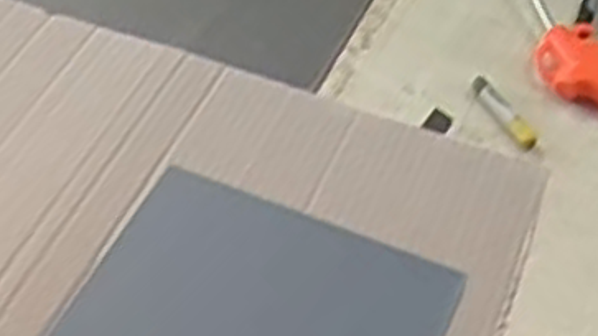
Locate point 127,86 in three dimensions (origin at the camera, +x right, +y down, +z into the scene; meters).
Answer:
(-0.101, -0.048, 0.634)

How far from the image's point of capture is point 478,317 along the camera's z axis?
0.540 metres

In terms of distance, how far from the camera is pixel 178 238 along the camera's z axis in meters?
0.480

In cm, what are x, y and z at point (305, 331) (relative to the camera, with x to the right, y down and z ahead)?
(0.3, 7.3, 46.8)

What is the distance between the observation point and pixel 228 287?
0.475 metres

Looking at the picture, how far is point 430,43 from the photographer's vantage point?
33.08 inches

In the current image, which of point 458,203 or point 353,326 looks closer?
point 353,326

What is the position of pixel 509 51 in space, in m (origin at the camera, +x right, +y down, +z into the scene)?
(0.169, -0.093, 0.829)

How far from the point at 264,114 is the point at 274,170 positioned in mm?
40

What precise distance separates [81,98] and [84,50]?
0.129 feet

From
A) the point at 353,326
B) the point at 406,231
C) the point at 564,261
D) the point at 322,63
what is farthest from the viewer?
the point at 322,63

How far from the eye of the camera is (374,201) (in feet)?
1.926

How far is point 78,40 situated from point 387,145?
20.3 centimetres

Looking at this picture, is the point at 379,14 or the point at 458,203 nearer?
the point at 458,203

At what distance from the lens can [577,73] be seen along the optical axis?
793 mm

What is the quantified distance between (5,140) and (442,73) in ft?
1.157

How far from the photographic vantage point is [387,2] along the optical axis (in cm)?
85.9

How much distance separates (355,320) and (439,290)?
4.0cm

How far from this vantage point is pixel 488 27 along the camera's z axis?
851 millimetres

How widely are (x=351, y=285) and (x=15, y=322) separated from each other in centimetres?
17.6

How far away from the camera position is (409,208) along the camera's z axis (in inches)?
22.88

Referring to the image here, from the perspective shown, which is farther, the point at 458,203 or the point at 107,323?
the point at 458,203

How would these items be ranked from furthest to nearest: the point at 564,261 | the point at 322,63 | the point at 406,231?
the point at 322,63, the point at 564,261, the point at 406,231
